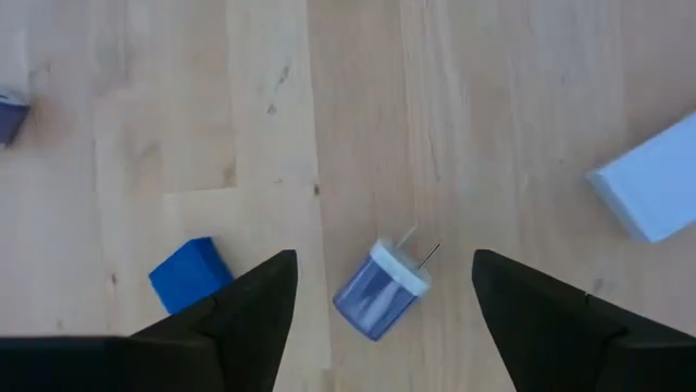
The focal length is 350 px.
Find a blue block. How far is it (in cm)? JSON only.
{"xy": [187, 276], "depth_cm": 17.5}
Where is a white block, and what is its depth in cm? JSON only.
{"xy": [653, 185], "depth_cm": 13.0}
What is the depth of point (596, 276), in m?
0.148
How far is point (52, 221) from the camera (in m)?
0.216
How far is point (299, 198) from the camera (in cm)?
17.9
